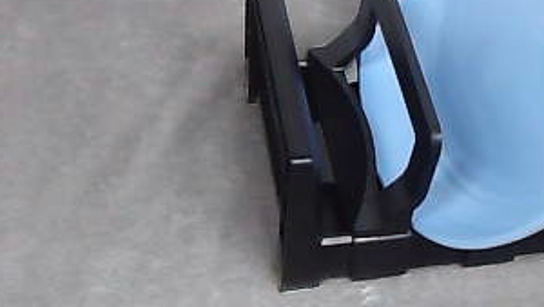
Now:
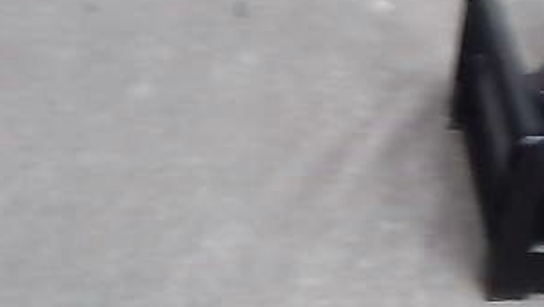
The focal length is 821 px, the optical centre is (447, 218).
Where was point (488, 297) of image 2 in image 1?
[283, 287]
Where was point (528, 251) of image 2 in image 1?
[315, 245]
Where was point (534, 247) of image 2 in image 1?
[320, 241]
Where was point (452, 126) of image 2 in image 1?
[249, 99]
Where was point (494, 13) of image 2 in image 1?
[268, 8]
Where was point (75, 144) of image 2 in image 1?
out of view
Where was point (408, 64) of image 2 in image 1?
[203, 28]
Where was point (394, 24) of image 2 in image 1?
out of view
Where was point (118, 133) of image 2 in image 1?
out of view
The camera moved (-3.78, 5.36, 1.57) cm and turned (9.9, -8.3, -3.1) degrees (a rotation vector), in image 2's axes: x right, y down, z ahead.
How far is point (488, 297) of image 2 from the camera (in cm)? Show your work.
Match in image 1: (283, 287)
Lens distortion: small
With the camera's turn undone = (283, 287) rotated by (-9.9, 8.3, 3.1) degrees = (394, 425)
Shift in y = 425 - 297 = 128 px
Pixels from centre = 425 - 218 = 207 px
Depth = (focal length * move down - pixels from centre * move ahead) / shift = (821 * 5.36 - 207 * 1.57) / 128 = (4400.56 - 324.99) / 128 = 4075.57 / 128 = 31.8 cm
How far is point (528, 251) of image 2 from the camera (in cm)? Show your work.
Match in image 1: (315, 245)
Lens distortion: small
With the camera's turn undone = (315, 245) rotated by (-9.9, 8.3, 3.1) degrees = (429, 384)
Shift in y = 384 - 251 = 133 px
Pixels from centre = 384 - 218 = 166 px
Depth = (focal length * move down - pixels from centre * move ahead) / shift = (821 * 5.36 - 166 * 1.57) / 133 = (4400.56 - 260.62) / 133 = 4139.94 / 133 = 31.1 cm
